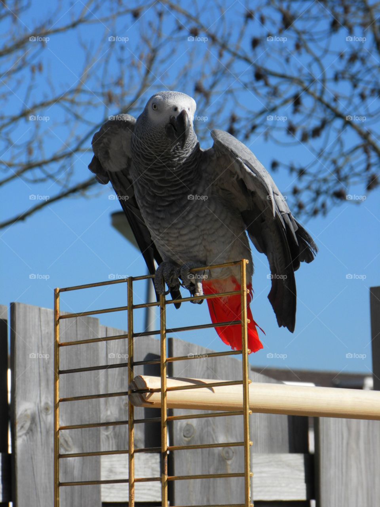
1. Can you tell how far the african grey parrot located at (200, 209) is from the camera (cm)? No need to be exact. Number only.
86
